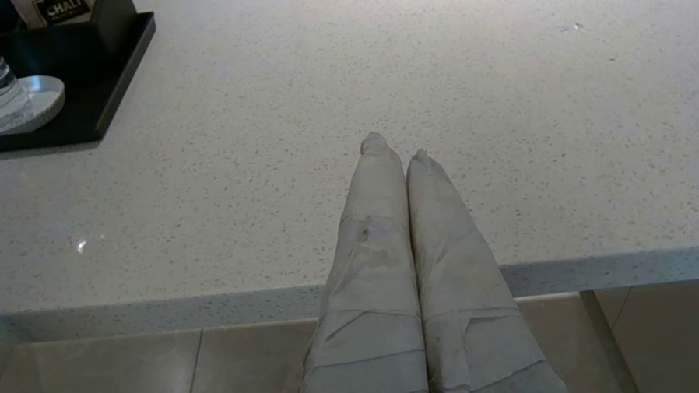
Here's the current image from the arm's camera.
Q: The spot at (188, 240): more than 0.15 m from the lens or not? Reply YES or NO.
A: YES
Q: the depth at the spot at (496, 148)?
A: 0.370 m
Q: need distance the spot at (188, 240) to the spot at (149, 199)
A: 0.059 m
